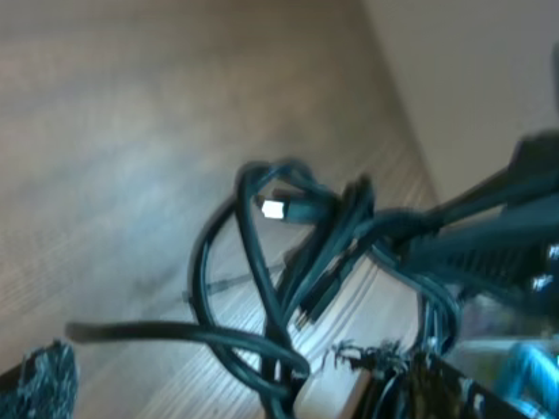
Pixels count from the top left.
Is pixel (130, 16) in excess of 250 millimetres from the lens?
Yes.
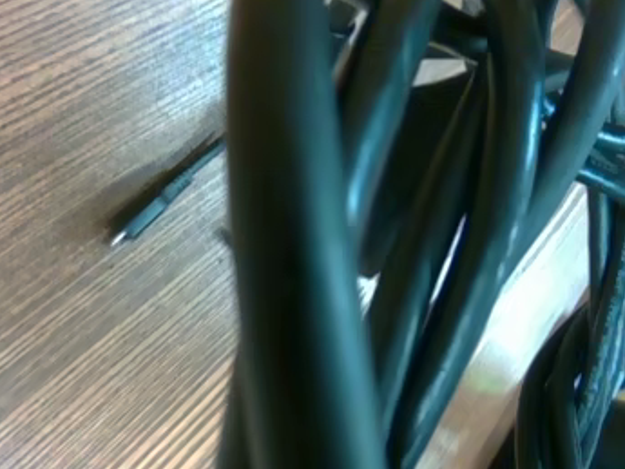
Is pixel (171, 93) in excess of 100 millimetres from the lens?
Yes.
